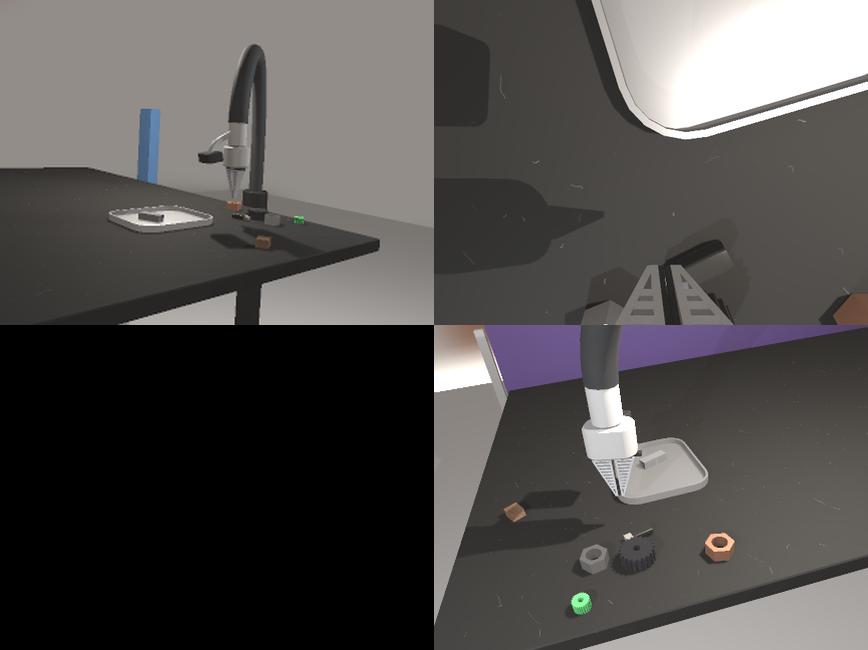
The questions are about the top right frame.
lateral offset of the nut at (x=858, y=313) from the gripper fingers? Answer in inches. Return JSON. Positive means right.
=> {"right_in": 5.6}
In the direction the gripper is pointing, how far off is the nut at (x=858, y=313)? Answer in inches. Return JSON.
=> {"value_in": 1.8}
